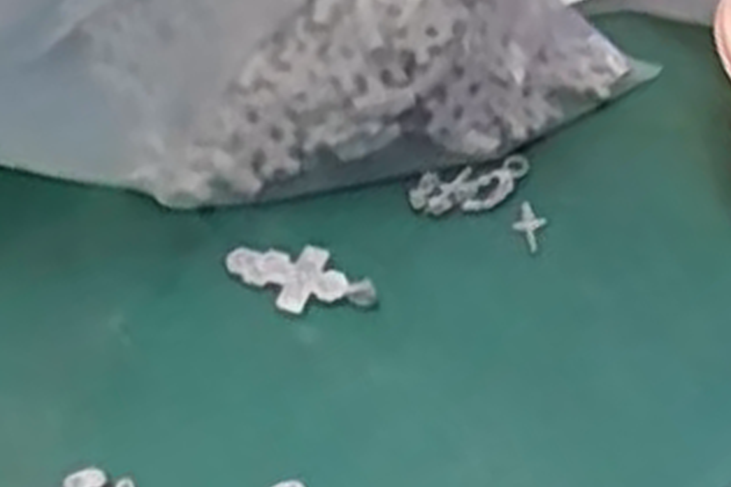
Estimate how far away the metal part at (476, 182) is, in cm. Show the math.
Edges: (407, 197), (530, 170)
Real size ≈ 5.1 cm
Apparent size = √((530 - 407)² + (197 - 170)²) = 126 px
Focal length ≈ 1430 px
Distance = focal length · real size / apparent size = 1430 · 5.1 / 126 = 57.9 cm
